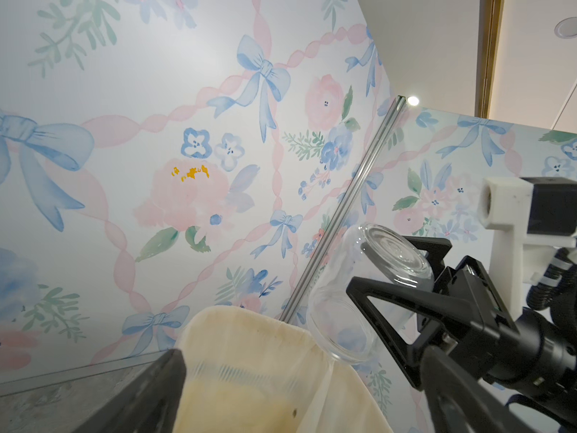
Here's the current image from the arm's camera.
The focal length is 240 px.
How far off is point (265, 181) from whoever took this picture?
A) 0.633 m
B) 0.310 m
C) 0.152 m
A
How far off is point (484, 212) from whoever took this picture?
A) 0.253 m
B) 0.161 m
B
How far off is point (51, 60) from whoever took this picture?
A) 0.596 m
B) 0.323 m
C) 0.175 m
B
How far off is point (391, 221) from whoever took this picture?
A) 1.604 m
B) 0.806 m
B
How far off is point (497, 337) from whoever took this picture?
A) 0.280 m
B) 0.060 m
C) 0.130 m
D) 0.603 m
C
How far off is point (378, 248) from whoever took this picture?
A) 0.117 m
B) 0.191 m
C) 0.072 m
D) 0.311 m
B
